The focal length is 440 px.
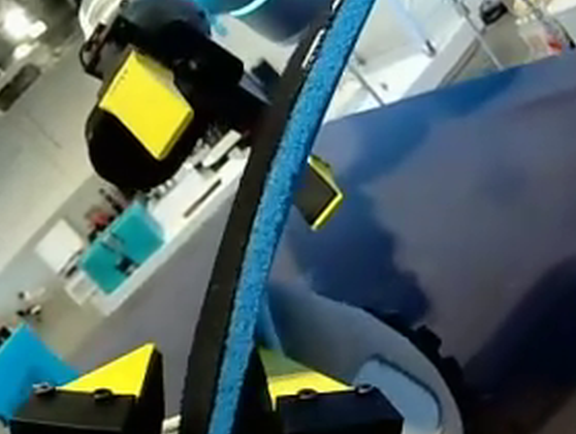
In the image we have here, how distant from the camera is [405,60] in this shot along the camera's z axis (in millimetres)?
3313

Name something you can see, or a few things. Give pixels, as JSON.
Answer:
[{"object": "insole", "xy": [277, 218]}]

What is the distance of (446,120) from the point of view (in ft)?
1.38

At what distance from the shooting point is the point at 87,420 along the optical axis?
7.2 cm

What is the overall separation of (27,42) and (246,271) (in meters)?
7.68

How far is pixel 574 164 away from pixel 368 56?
14.408 feet

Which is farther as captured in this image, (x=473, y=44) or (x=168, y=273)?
(x=473, y=44)

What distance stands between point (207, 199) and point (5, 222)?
6340 mm

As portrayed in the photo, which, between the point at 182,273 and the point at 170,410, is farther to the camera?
the point at 182,273

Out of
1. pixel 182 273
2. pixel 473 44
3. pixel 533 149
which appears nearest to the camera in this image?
pixel 533 149

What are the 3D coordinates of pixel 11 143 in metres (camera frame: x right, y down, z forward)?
(-4.431, -1.145, 5.959)

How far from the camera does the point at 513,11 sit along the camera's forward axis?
95.70 inches

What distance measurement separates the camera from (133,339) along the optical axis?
0.63m

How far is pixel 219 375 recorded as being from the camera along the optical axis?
0.278 feet

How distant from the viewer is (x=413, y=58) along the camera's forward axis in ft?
10.32

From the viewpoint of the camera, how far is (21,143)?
599.0 centimetres

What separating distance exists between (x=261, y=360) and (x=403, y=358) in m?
0.05

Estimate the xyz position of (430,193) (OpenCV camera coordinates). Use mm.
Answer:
(117, -18, 345)
